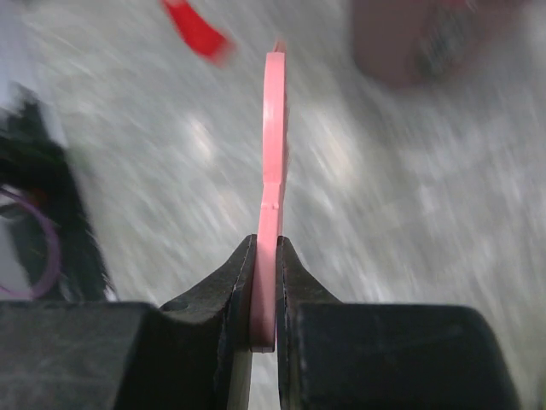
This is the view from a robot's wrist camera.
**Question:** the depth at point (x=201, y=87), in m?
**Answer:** 0.447 m

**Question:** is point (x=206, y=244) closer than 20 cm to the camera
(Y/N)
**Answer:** N

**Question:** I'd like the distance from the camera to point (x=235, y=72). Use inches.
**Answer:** 17.3 in

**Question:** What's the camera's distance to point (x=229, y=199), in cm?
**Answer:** 43.2 cm

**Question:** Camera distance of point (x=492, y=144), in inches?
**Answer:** 15.0 in

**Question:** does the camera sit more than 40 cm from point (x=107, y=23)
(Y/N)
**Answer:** Y

